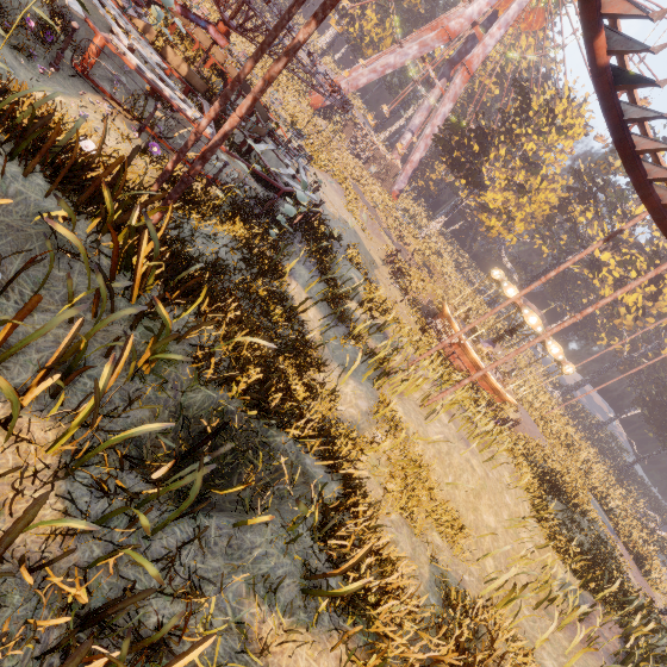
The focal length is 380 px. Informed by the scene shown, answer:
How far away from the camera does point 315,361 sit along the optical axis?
1046 centimetres

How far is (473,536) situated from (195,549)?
32.3ft

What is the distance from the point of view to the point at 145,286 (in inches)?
177

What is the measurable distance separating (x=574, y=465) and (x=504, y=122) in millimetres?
33391

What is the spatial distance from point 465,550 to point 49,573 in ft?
32.5

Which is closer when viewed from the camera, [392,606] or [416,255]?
[392,606]

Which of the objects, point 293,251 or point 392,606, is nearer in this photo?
point 392,606

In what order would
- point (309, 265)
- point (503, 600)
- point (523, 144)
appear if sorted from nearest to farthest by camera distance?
point (503, 600), point (309, 265), point (523, 144)

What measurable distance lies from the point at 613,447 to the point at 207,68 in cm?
8496

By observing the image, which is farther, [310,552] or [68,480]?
[310,552]

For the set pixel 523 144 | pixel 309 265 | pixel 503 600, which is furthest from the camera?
pixel 523 144

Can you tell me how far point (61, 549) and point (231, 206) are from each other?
388 inches

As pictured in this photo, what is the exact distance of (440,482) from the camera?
1020cm

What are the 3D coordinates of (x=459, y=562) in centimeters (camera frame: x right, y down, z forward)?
(310, 567, 933)

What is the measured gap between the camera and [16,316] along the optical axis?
9.99 ft

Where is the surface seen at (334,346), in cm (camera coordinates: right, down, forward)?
(1, 39, 1162)

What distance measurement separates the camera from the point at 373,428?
1005cm

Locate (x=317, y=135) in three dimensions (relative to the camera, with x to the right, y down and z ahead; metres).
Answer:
(-1.50, -17.98, 35.08)

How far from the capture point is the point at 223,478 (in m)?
4.84

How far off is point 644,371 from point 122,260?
7708cm

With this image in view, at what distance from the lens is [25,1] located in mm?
8399

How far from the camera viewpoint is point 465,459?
1238 centimetres

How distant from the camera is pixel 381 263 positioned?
23576mm
